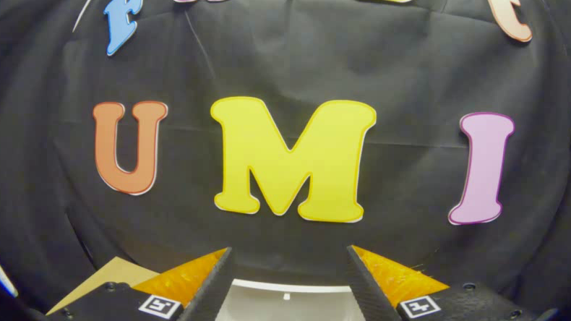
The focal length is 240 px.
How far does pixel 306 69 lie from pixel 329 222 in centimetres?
37.6

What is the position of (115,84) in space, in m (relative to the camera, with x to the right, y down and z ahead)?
(-0.523, -0.255, 0.524)

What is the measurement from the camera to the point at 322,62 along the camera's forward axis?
44.2cm

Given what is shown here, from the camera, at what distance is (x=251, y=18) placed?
445 millimetres

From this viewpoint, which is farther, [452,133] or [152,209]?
[152,209]

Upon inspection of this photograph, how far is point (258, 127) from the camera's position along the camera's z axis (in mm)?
478

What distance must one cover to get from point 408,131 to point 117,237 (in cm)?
94.2

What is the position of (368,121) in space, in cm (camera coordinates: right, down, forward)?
(16.9, -9.0, 44.2)

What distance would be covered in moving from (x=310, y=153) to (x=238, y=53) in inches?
11.87

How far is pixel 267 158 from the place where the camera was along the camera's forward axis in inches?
19.13

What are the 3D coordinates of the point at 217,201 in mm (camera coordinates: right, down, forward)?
(-159, 110, 521)

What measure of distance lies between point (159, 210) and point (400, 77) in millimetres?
700

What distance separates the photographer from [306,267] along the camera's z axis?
51.9 centimetres

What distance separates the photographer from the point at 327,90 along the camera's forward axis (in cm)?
44.9

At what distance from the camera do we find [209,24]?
45.9 centimetres

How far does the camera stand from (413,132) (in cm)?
43.0

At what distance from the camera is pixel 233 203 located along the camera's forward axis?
516mm

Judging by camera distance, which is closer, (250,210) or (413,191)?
(413,191)

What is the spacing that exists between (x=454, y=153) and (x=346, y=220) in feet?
0.973

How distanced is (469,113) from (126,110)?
2.877 ft
